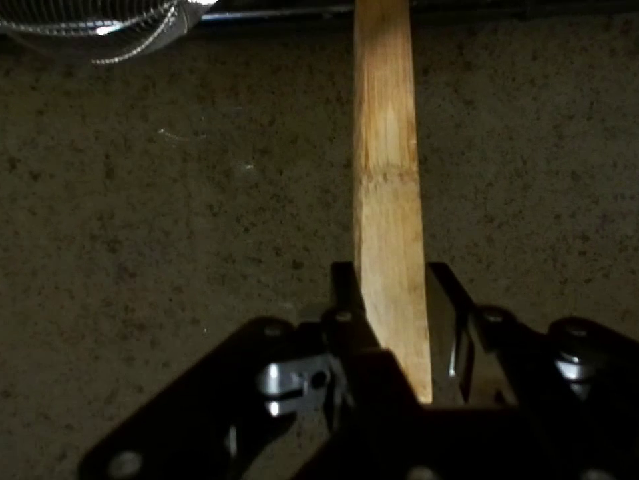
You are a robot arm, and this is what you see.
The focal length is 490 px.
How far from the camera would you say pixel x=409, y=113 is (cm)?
It's about 18.1 cm away.
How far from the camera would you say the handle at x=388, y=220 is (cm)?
It's about 17.2 cm away.
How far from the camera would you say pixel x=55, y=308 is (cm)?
It's about 40.9 cm away.
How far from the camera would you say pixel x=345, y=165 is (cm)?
It's about 45.6 cm away.
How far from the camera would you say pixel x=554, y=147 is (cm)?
It's about 49.9 cm away.
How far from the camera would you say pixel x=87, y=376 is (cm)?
It's about 41.8 cm away.
